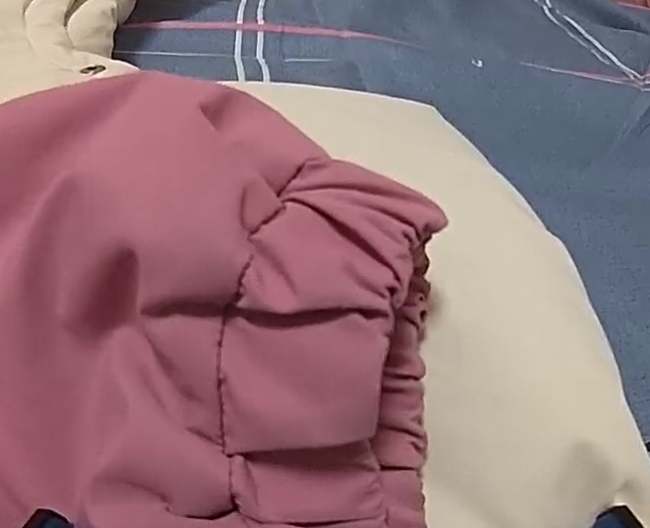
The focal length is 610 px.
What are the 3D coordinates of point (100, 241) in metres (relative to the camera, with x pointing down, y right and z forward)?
(-0.004, -0.036, 0.095)

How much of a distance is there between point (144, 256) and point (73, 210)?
1.9 centimetres

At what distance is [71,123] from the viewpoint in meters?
0.109

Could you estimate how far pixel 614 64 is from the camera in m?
0.467

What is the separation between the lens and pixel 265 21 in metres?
0.398

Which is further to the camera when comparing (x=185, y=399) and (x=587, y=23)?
(x=587, y=23)

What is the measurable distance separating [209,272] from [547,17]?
564 millimetres

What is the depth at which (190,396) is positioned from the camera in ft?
0.294

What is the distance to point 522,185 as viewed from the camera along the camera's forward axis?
0.912ft

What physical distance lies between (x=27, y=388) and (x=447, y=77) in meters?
0.315

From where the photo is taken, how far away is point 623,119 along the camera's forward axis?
1.210 feet

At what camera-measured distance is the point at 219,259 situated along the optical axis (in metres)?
0.091

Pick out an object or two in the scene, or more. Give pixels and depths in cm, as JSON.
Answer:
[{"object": "pink sleeve", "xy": [166, 371], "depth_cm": 9.1}]

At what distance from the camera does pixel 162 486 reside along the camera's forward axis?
3.37 inches

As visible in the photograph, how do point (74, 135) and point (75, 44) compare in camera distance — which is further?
point (75, 44)

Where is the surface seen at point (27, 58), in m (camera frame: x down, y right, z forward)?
(-0.088, -0.121, 0.222)

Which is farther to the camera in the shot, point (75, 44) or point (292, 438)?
point (75, 44)

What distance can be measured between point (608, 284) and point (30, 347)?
0.215m
